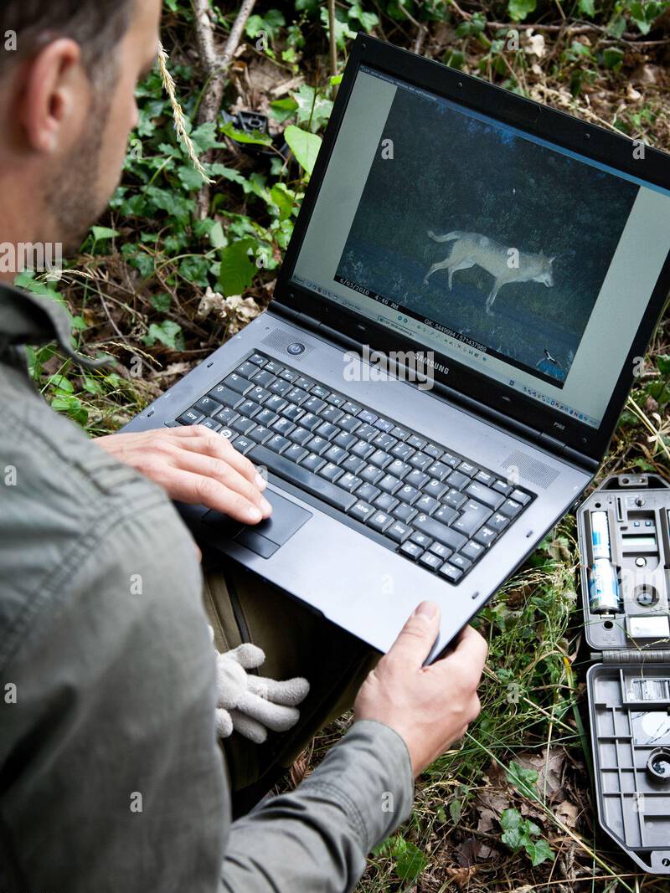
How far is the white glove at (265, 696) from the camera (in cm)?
162.8
